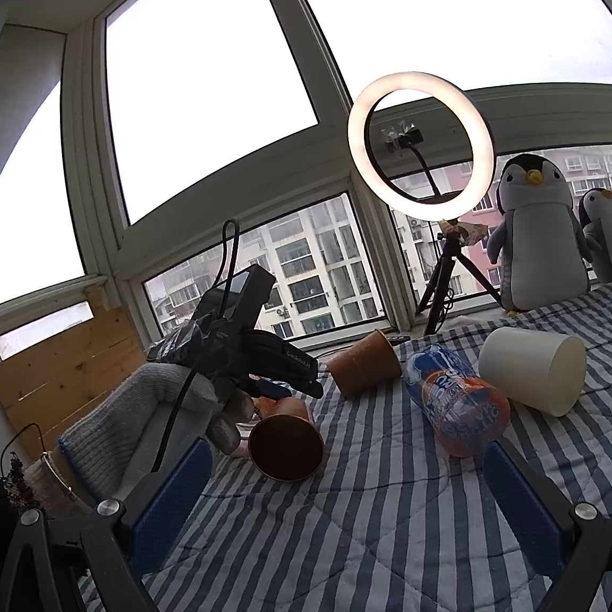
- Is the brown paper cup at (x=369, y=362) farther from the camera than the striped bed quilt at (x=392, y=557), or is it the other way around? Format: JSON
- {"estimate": "brown paper cup"}
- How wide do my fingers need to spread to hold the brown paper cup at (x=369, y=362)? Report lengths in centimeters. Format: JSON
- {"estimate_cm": 6.0}
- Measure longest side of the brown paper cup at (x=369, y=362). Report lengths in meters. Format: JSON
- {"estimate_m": 0.086}
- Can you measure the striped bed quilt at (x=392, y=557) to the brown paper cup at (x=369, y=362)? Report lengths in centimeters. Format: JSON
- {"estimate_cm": 26.9}
